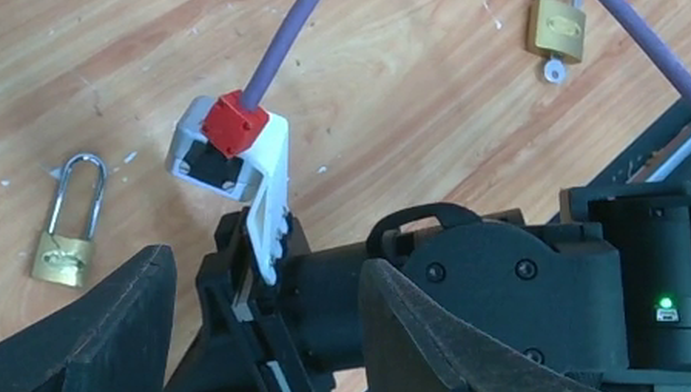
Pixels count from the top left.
Q1. From this vantage point, how far off is the brass padlock near [65, 230] in m?
A1. 0.357 m.

Q2. I need to know which of the point at [276, 235] and the point at [287, 102] is farther from the camera.
A2. The point at [287, 102].

Q3. How far does the point at [171, 223] lie from the point of view of this shot in m?
A3. 0.388 m.

Q4. The point at [361, 199] is how far from the camera in m?
A4. 0.452 m.

Q5. How far off is the point at [287, 102] from the brass padlock near [65, 230] in m?
A5. 0.160 m.

Q6. Tell me the distance from the viewpoint to the point at [318, 27]. (Unit: m)
A6. 0.442 m.

Q7. Quick one: the point at [313, 360] or the point at [406, 315], which is farther out from the camera?
A7. The point at [313, 360].

Q8. How much is the distance from the point at [318, 27] to the point at [361, 199] in m?
A8. 0.118 m.

